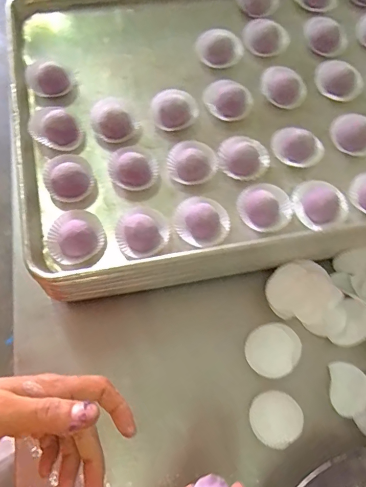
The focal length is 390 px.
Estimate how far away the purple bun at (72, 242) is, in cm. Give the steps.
Edges: (46, 240), (106, 240)
Real size ≈ 6.5 cm
Size in the image = 106 - 46 = 60 px
Distance from the camera = focal length × real size / size in the image = 390 × 6.5 / 60 = 42.2 cm
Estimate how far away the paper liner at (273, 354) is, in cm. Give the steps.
Edges: (244, 350), (302, 350)
Real size ≈ 7.1 cm
Size in the image = 302 - 244 = 58 px
Distance from the camera = focal length × real size / size in the image = 390 × 7.1 / 58 = 47.7 cm
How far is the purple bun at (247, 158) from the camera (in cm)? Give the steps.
Edges: (218, 158), (270, 158)
Real size ≈ 6.2 cm
Size in the image = 270 - 218 = 52 px
Distance from the camera = focal length × real size / size in the image = 390 × 6.2 / 52 = 46.5 cm
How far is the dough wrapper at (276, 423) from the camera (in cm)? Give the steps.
Edges: (276, 390), (276, 449)
Real size ≈ 6.8 cm
Size in the image = 449 - 390 = 59 px
Distance from the camera = focal length × real size / size in the image = 390 × 6.8 / 59 = 44.9 cm
